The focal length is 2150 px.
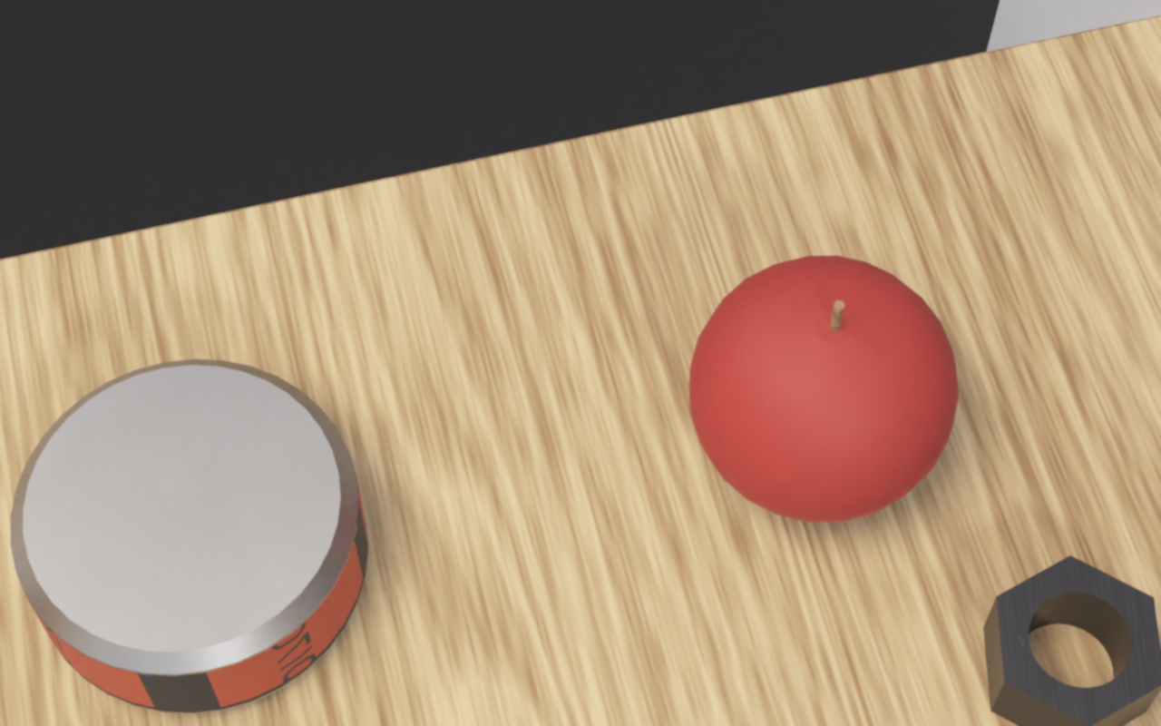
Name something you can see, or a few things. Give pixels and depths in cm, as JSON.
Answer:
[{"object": "nut", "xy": [1089, 612], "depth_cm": 53.4}]

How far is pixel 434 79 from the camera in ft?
3.25

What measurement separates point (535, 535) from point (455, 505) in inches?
0.89

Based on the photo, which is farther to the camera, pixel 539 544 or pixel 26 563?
pixel 539 544

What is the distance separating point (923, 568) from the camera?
21.74 inches

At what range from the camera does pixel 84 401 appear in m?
0.54

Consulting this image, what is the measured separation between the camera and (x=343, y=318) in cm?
58.9

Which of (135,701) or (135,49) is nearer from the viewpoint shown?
(135,701)

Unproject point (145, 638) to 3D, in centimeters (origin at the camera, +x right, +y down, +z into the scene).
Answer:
(-10.2, 6.5, 50.6)

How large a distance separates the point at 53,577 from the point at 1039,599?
0.782 feet

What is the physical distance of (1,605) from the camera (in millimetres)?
548

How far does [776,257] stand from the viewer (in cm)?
59.8

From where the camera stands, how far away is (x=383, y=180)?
2.007 feet

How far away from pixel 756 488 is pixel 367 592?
103 mm

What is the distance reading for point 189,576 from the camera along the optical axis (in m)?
0.51

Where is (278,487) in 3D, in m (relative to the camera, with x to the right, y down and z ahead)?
(-0.074, 0.030, 0.525)

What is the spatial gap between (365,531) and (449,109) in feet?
1.62

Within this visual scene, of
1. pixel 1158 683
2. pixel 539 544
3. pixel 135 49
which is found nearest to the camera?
pixel 1158 683
